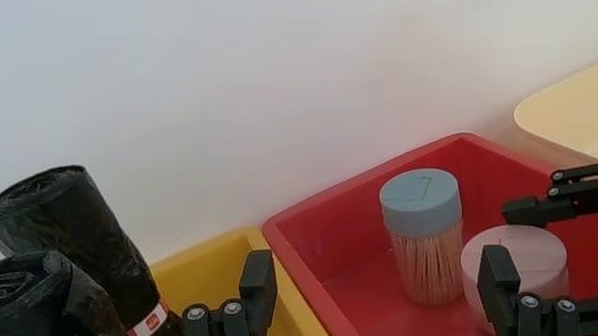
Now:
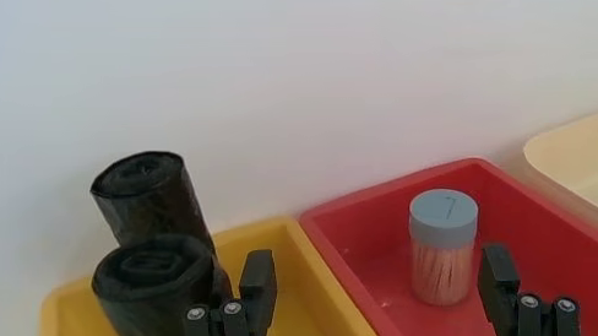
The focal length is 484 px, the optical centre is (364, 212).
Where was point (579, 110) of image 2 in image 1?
[576, 65]
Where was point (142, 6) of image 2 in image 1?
[20, 5]
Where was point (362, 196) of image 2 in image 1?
[332, 193]
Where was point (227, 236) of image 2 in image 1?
[181, 256]
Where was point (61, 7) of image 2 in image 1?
out of view
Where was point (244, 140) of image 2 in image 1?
[178, 145]
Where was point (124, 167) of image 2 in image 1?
[18, 189]
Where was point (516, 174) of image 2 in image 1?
[511, 145]
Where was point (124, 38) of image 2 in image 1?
[8, 45]
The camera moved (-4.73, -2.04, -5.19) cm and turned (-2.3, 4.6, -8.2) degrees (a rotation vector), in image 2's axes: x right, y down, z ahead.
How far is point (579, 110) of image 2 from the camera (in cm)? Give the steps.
In image 1: (576, 65)
Lens distortion: small
Corrected for the turn = (576, 65) rotated by (2.3, -4.6, 8.2) degrees = (553, 77)
Parallax in y = 77 - 110 = -33 px
Pixels from centre = 77 - 212 = -135 px
Depth = (focal length * move down - pixels from centre * move ahead) / parallax = (484 * (-2.04) - (-135) * (-5.19)) / (-33) = (-987.36 - 700.65) / (-33) = -1688.01 / (-33) = 51.2 cm
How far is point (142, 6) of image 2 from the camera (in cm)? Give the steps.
In image 1: (20, 5)
Lens distortion: small
Corrected for the turn = (20, 5) rotated by (2.3, -4.6, 8.2) degrees = (-12, -86)
Parallax in x = -12 - 142 = -154 px
Pixels from centre = -12 - 364 = -376 px
Depth = (focal length * move right - pixels from centre * move ahead) / parallax = (484 * (-4.73) - (-376) * (-5.19)) / (-154) = (-2289.32 - 1951.44) / (-154) = -4240.76 / (-154) = 27.5 cm
